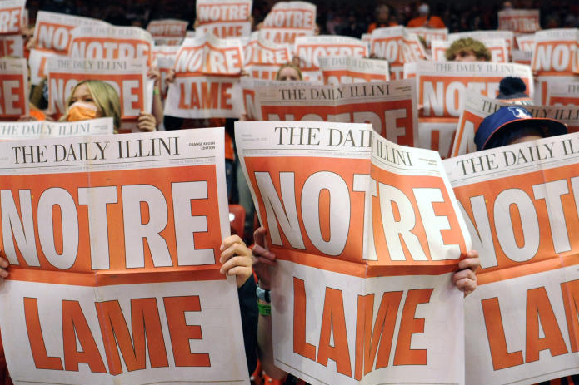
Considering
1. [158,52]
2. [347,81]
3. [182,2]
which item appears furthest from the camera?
[182,2]

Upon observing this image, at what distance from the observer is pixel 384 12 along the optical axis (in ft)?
35.7

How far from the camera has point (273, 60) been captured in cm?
656

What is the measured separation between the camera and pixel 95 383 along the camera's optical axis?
198 cm

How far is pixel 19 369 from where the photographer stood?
6.71ft

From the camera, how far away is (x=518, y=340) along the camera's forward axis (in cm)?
198

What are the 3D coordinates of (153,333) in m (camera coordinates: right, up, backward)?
(-0.35, -0.37, -1.97)

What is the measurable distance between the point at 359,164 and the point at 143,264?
62 centimetres

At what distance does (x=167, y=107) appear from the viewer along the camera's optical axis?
5327 millimetres

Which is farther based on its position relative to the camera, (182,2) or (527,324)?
(182,2)

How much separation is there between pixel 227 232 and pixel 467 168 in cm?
68

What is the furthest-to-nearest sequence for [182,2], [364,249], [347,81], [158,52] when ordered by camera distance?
[182,2] > [158,52] > [347,81] > [364,249]

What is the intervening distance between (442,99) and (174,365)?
272 centimetres

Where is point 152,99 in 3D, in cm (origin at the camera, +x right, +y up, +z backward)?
(-103, 70, -560)

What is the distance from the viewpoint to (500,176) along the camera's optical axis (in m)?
2.01

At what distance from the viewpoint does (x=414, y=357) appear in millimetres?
1853

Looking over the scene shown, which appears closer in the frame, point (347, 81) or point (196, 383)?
point (196, 383)

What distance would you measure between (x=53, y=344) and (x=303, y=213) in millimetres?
775

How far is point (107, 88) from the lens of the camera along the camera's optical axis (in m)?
4.20

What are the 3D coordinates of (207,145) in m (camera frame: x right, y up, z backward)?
(-0.21, 0.12, -1.91)

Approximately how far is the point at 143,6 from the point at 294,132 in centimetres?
1783

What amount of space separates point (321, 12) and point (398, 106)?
53.6 feet
